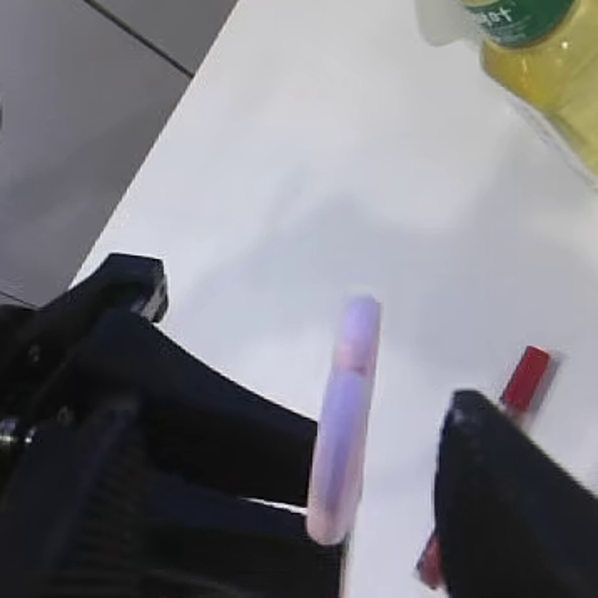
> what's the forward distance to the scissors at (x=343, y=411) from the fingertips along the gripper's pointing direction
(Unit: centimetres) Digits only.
2.4
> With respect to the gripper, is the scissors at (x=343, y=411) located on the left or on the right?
right
